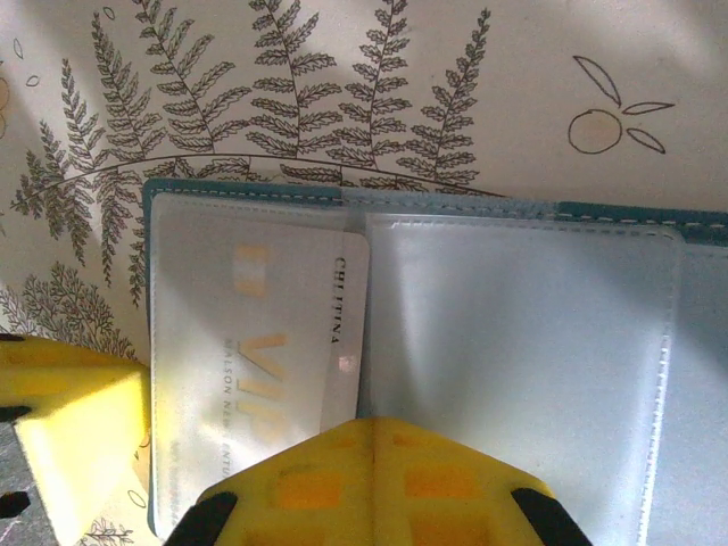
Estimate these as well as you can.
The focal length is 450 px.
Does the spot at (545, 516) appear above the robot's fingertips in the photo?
No.
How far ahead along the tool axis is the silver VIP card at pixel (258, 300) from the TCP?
The silver VIP card at pixel (258, 300) is 0.018 metres ahead.
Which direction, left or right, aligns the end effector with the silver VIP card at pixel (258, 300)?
It's left for the silver VIP card at pixel (258, 300).
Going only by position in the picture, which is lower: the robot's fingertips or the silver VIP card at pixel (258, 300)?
In the picture, the robot's fingertips appear lower than the silver VIP card at pixel (258, 300).
